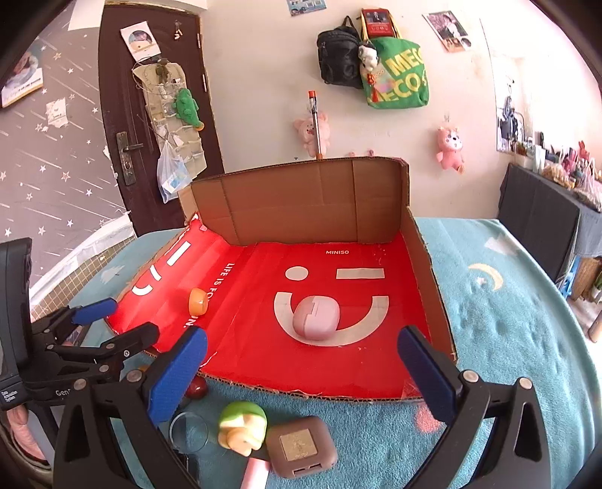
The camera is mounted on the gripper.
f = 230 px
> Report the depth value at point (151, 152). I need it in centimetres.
86.9
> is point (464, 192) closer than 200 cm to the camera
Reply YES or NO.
YES
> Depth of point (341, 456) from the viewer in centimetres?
12.7
